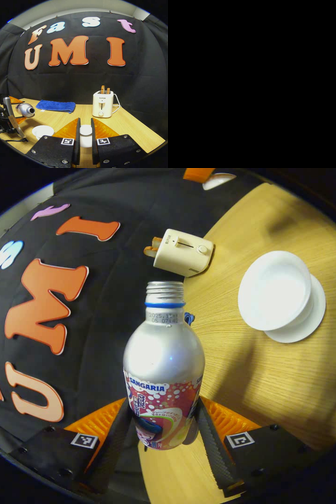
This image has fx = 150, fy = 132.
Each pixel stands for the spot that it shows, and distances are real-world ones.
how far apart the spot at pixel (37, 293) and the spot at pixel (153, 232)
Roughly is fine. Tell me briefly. Just about 50cm.
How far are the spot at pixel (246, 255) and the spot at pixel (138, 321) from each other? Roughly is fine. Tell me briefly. Roughly 41cm in a straight line.
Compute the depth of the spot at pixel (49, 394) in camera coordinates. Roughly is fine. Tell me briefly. The depth is 39cm.
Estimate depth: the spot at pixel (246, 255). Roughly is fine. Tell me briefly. Estimated at 21cm.
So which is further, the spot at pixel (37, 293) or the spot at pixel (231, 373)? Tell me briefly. The spot at pixel (37, 293) sits farther back.
